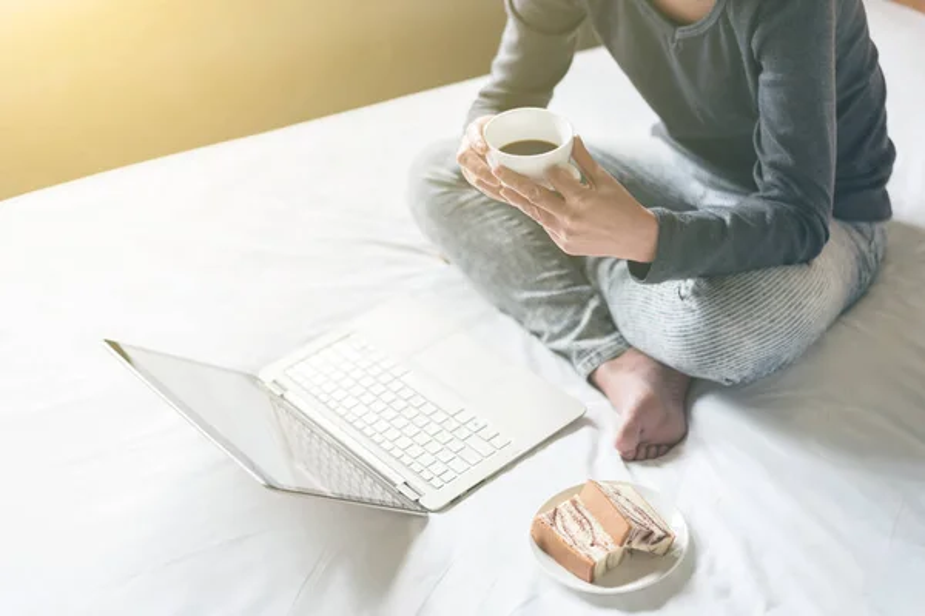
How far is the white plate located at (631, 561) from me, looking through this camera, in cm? 158 centimeters
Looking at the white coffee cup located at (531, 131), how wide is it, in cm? 9 centimeters
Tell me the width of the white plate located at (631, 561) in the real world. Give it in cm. 15 centimeters
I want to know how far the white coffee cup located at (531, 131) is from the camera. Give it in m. 1.60 meters
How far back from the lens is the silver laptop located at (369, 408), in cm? 180 centimeters
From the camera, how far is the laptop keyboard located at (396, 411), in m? 1.79 meters
